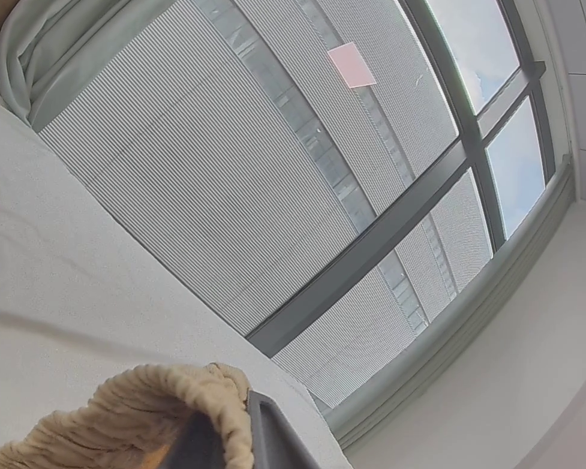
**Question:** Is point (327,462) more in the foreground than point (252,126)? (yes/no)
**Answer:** yes

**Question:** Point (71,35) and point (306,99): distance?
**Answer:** I get 88.3 centimeters.

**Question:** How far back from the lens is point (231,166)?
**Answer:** It's 117.1 centimeters away.

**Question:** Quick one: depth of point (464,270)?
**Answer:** Approximately 192.0 centimeters.

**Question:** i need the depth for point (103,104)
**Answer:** It's about 87.5 centimeters away.

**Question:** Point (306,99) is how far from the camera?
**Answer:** 122.0 centimeters from the camera.

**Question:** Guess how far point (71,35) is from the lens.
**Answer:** Depth: 65.2 centimeters.

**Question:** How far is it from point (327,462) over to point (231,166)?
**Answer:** Around 112.5 centimeters, point to point.

